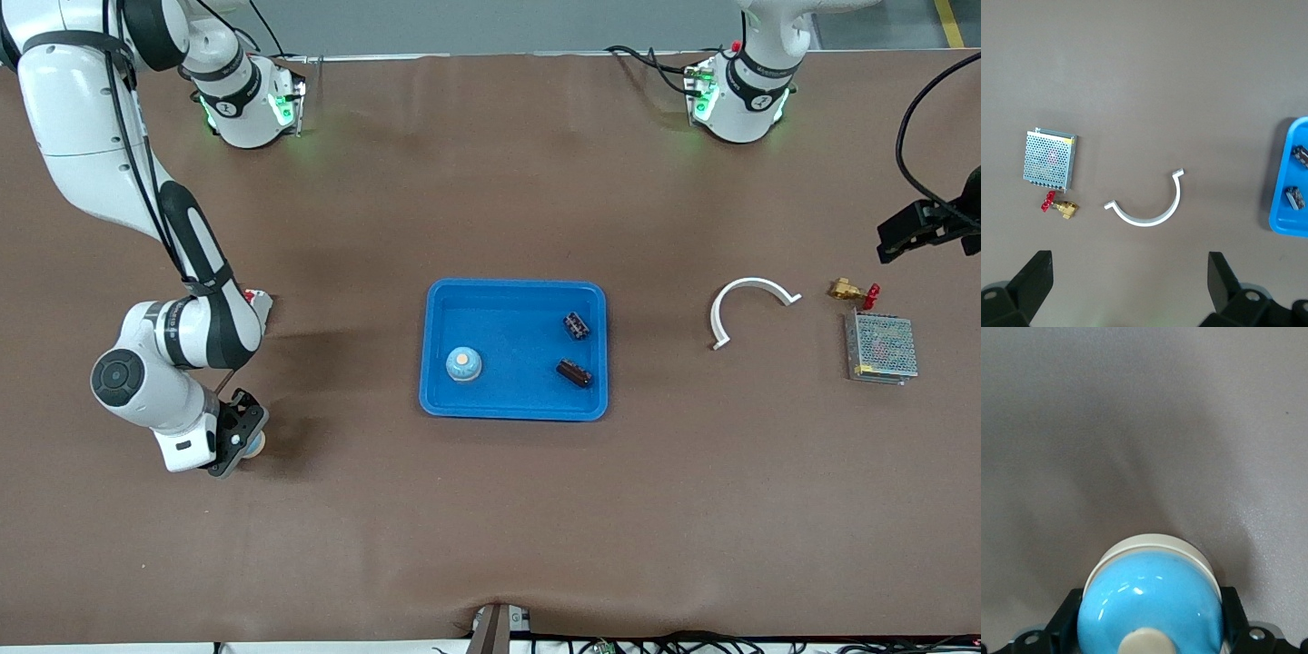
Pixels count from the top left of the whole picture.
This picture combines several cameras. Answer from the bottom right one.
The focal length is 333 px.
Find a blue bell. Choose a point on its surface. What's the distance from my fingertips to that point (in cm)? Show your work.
Where the fingertips would meet: pixel (1152, 601), depth: about 16.4 cm
Blue bell: pixel (1150, 627), depth: about 11.3 cm
Ahead = object depth - fingertip depth = 11.3 - 16.4 = -5.1 cm
Right of the fingertips: about 0.3 cm
Down from the fingertips: about -1.0 cm
Straight-line distance = sqrt(ahead^2 + right^2 + down^2) = sqrt((-5.1)^2 + 0.3^2 + (-1.0)^2) = 5.2 cm
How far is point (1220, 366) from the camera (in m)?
0.147
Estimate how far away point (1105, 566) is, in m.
0.133
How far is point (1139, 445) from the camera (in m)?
0.149
